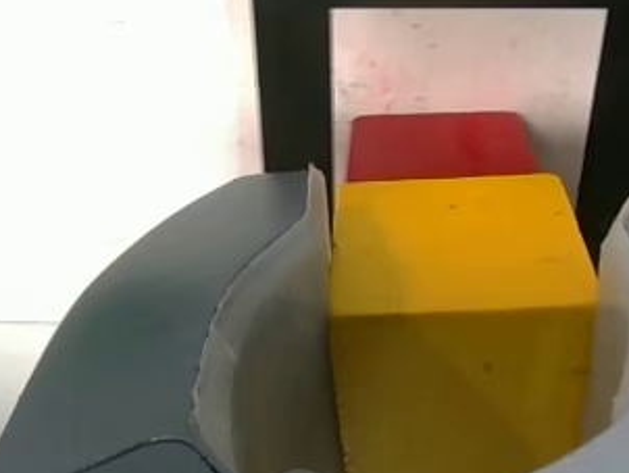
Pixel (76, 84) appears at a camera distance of 0.200m.
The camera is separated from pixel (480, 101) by 0.194m.
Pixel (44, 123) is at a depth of 0.206m.
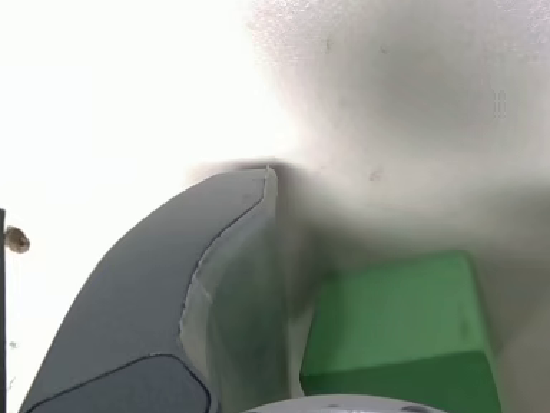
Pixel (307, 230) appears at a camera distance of 0.150m.
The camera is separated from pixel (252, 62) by 0.133m.
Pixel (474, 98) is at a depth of 0.126m.
